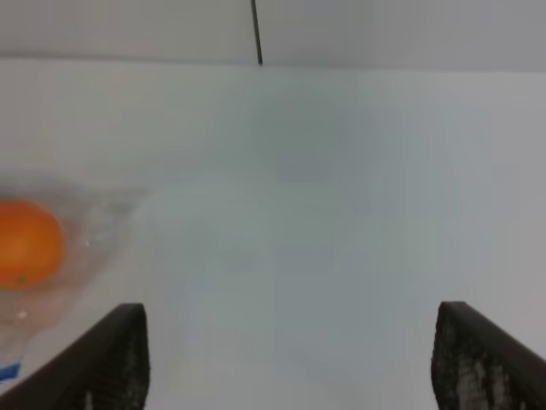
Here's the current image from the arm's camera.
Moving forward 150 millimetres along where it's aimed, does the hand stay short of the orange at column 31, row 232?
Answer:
yes
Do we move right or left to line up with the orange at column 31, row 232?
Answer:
Left, no doubt.
